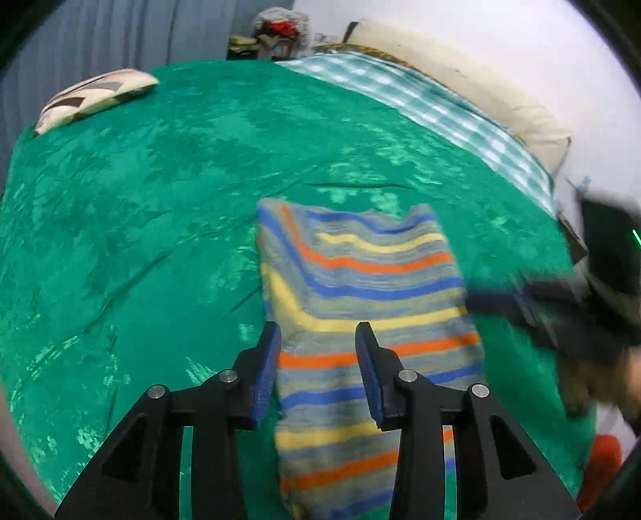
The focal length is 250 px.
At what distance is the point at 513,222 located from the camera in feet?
1.506

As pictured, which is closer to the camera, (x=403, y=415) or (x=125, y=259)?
(x=403, y=415)

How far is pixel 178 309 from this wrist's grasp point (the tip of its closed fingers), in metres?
0.110

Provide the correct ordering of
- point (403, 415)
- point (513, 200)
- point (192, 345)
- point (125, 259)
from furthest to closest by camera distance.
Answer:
point (513, 200), point (125, 259), point (192, 345), point (403, 415)

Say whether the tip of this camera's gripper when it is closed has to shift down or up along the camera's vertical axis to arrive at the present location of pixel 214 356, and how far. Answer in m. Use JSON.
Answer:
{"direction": "down", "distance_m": 0.029}

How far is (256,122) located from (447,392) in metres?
0.486

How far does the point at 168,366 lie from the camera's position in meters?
0.137

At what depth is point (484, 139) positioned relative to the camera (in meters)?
0.855

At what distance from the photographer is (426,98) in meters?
0.979

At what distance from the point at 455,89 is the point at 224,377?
5.210ft

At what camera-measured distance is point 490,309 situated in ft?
0.443

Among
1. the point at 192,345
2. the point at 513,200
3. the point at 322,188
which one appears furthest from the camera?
the point at 513,200

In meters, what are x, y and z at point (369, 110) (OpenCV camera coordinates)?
(0.168, -0.497, 0.680)

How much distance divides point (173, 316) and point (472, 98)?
1585mm

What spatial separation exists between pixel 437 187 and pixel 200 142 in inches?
16.71

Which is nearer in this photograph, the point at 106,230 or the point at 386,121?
the point at 106,230

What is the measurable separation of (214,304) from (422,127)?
944 mm

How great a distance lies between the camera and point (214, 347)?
0.511 feet

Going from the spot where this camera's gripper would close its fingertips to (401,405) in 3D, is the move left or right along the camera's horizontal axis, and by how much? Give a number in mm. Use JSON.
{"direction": "right", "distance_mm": 28}

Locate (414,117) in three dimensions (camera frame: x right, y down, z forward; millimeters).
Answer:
(412, -625, 859)

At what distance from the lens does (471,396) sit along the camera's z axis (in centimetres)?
6.5

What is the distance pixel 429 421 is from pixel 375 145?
51.0cm

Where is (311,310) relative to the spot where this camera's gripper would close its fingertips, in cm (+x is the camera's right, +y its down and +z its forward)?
(-0.4, -0.3, 3.9)

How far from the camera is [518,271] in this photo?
319 mm

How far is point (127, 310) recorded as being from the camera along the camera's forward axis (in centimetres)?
14.9

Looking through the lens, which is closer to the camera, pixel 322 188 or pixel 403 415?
pixel 403 415

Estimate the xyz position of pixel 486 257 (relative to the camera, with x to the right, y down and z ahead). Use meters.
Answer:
(0.258, -0.010, 0.313)
